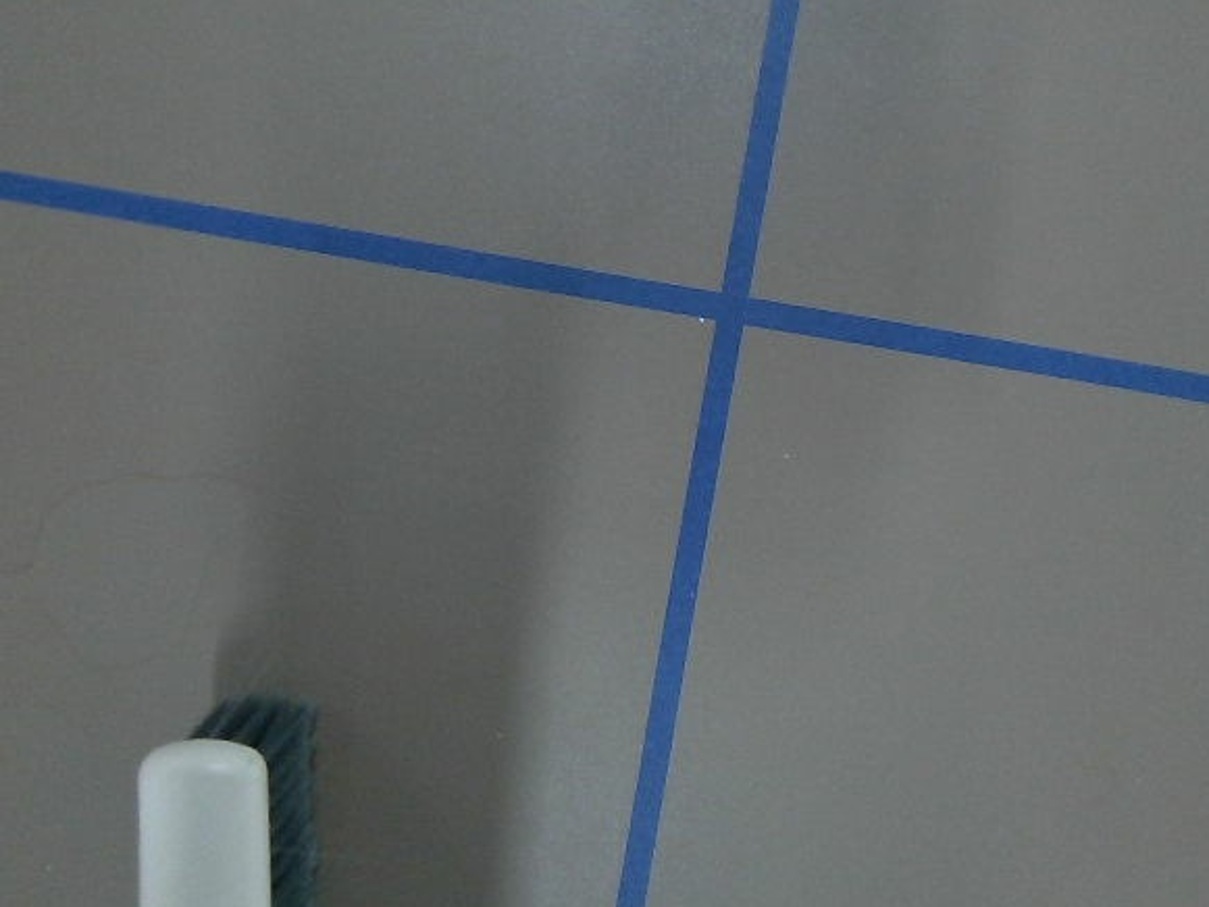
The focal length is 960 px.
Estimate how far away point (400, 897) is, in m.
0.339
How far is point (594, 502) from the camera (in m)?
0.339
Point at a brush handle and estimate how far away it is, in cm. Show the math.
Location: (204, 891)
Opposite edges: (141, 842), (270, 841)
Apparent size = sqrt((270 - 141)^2 + (842 - 841)^2) = 129 px
Physical size: about 3.6 cm
Depth = focal length * physical size / apparent size = 960 * 3.6 / 129 = 26.8 cm
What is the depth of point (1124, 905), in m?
0.342
